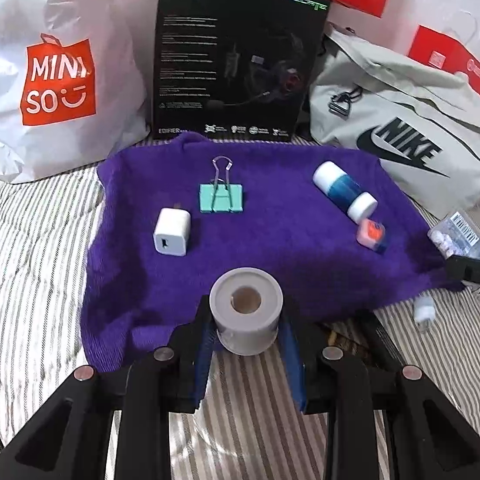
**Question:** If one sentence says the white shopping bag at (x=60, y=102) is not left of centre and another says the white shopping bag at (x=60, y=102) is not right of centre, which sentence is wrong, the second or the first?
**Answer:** The first.

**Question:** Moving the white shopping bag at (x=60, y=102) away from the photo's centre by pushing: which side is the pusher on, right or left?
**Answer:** Right.

